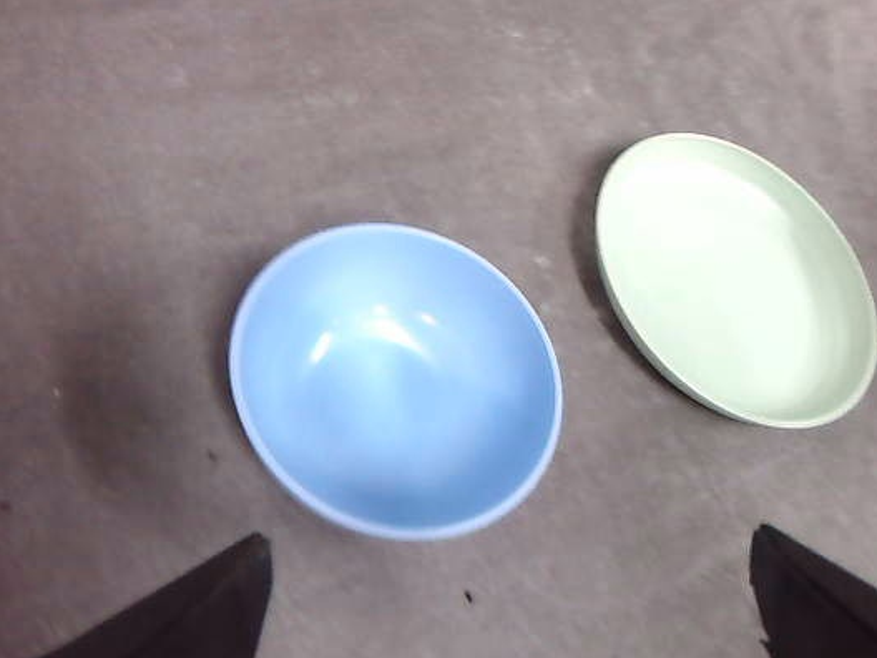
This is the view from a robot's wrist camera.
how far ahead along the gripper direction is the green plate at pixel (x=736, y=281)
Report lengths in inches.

About 14.4 in

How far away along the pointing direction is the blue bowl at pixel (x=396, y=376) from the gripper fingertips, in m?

About 0.225 m

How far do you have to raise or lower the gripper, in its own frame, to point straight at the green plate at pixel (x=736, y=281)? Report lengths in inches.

1.8 in down

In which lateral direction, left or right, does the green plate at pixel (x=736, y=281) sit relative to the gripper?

Right

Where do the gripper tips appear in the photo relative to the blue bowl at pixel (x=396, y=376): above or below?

Below

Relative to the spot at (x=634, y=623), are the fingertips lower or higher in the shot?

Higher

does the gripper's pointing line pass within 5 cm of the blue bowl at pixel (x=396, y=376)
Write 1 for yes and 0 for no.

0

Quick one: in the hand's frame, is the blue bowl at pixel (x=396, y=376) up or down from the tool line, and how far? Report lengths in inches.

2.2 in down

